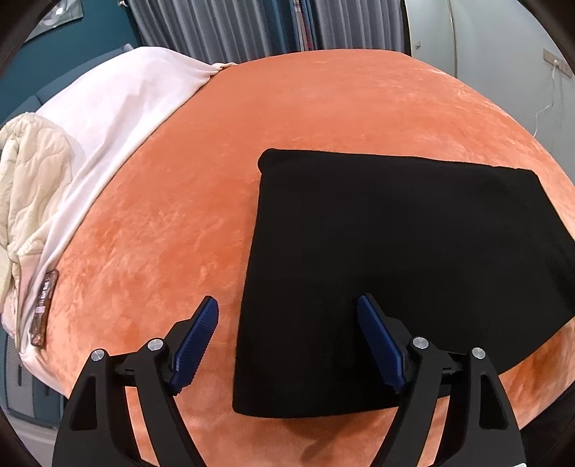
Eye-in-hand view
- Which of these is closer to the viewer: pixel <340, 158> or pixel <442, 340>?
= pixel <442, 340>
- pixel <101, 287> further from lens than pixel <175, 171>
= no
- I'd like the distance from the camera to pixel <221, 188>. [inches] Leave out the unit.
= 10
- Tell me the distance from the viewpoint to pixel <250, 426>. [inches] Leave out the unit.
= 4
- Taking depth into account, what's the distance between pixel <101, 287> and pixel <442, 340> (inches)? Leave out the unit.
= 14
- distance pixel <340, 158> and pixel <291, 245>
[inches] Leave out the unit.
= 4
- Pixel <221, 188> is how far from pixel <175, 171> (inches)? Leave out the unit.
= 5
